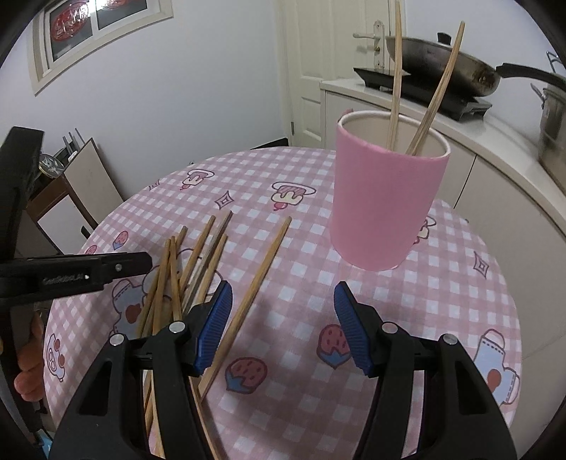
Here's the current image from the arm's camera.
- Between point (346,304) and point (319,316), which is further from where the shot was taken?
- Point (319,316).
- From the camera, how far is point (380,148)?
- Approx. 0.100 metres.
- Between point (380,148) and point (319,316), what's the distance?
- Approx. 0.120 metres.
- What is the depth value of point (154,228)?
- Approx. 0.236 metres.
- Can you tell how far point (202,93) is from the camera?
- Approx. 1.150 metres.
